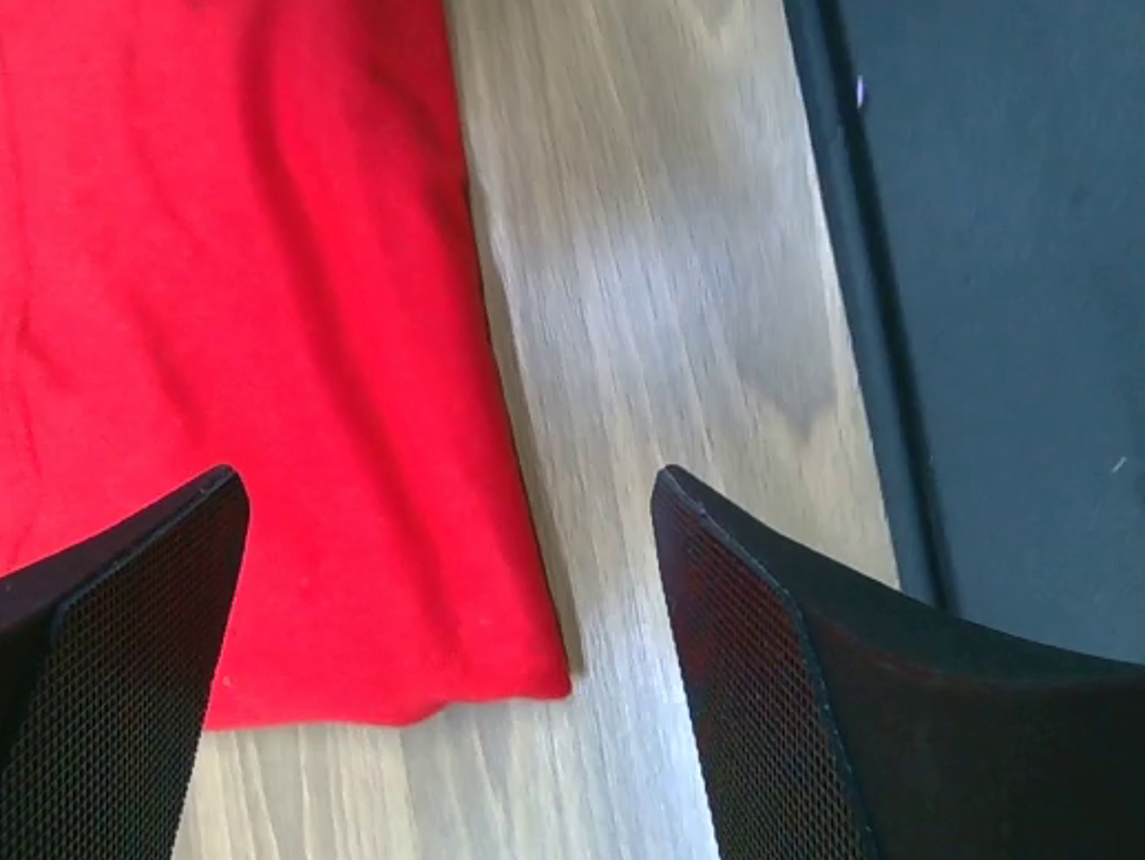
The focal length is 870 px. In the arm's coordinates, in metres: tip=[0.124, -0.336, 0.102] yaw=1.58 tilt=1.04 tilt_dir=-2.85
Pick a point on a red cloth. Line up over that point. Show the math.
Red cloth: at (118, 222)
Spot straight below the gripper: (602, 478)
Gap right in the image ~ -0.156 m
Gap up in the image ~ 0.083 m
Image right, in the arm's axes = (cos(yaw), sin(yaw)) = (cos(1.58), sin(1.58)) = (-0.009, 1.000)
Image up, in the arm's axes = (-sin(yaw), cos(yaw)) = (-1.000, -0.009)
Move = gap right * image right + gap up * image up = -0.156 * (-0.009, 1.000) + 0.083 * (-1.000, -0.009) = (-0.082, -0.157) m
New position = tip + move = (0.124, -0.336) + (-0.082, -0.157) = (0.042, -0.493) m
Length of the move = sqrt((-0.082)**2 + (-0.157)**2) = 0.177 m
Already lined up (within 0.02 m)? 0.177 >= 0.02, so no
